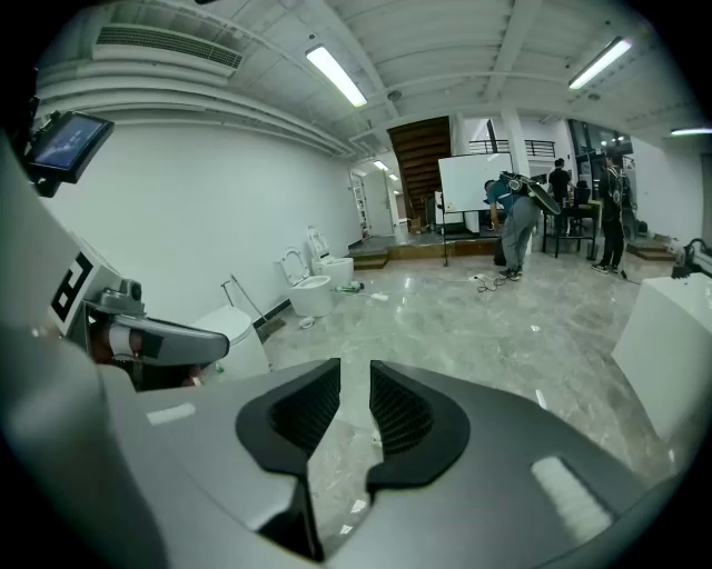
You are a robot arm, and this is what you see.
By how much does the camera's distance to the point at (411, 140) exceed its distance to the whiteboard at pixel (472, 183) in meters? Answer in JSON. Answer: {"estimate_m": 0.85}
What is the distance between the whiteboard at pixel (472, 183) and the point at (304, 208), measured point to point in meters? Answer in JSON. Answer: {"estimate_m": 2.65}
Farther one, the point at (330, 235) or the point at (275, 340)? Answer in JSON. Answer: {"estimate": "point at (330, 235)"}
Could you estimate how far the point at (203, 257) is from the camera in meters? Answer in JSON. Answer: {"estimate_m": 1.29}
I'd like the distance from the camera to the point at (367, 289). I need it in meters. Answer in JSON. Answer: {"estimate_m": 2.26}
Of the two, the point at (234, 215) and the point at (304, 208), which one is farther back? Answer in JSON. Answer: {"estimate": "point at (304, 208)"}
